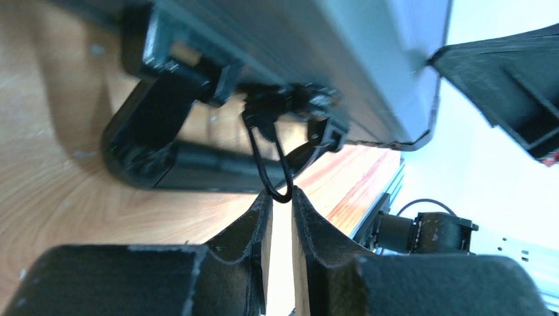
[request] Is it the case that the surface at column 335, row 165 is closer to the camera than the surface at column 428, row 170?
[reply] Yes.
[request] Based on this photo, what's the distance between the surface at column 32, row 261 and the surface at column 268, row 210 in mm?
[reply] Approximately 84 mm.
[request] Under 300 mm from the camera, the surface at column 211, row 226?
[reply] Yes.
